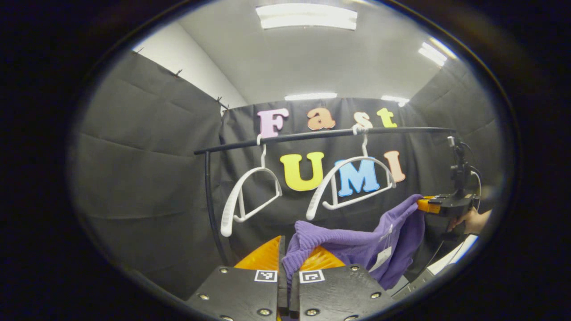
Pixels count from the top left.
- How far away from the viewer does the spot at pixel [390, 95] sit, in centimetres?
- 209.0 centimetres
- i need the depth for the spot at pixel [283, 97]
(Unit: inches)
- 107.5 inches
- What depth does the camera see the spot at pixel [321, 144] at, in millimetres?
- 1089 millimetres
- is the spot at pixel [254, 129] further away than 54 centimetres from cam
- yes
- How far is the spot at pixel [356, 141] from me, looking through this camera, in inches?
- 41.3 inches
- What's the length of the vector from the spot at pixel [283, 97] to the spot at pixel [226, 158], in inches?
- 88.2 inches
